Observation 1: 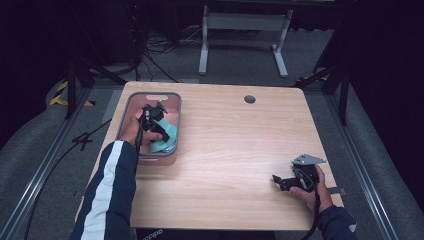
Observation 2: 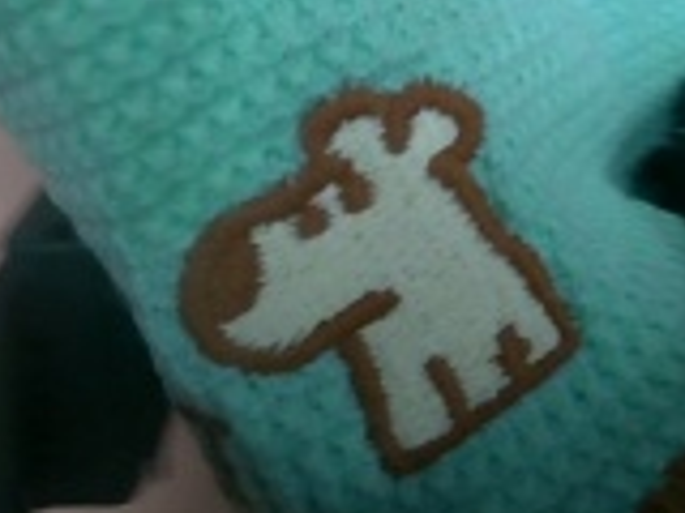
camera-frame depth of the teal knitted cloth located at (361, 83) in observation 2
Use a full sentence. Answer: From the lens, the teal knitted cloth located at (361, 83) in observation 2 is about 7.2 centimeters away.
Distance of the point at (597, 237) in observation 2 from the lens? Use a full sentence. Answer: In camera coordinates, the point at (597, 237) in observation 2 has a depth of 7.8 centimeters.
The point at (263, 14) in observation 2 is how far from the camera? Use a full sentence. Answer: The point at (263, 14) in observation 2 lies at roughly 6.9 centimeters from the camera.
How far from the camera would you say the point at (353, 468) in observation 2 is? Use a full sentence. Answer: The camera sees the point at (353, 468) in observation 2 at a depth of 7.1 centimeters.
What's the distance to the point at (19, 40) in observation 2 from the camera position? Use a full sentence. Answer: Along the camera's viewing axis, the point at (19, 40) in observation 2 is 6.6 centimeters out.
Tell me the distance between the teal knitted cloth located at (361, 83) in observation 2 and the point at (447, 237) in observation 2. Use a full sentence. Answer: The distance of the teal knitted cloth located at (361, 83) in observation 2 from the point at (447, 237) in observation 2 is about 1.4 centimeters.
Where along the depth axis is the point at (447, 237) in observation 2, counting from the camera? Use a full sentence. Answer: The depth of the point at (447, 237) in observation 2 is 7.2 centimeters.
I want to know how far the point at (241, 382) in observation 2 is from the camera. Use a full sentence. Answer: The point at (241, 382) in observation 2 lies at roughly 7.0 centimeters from the camera.
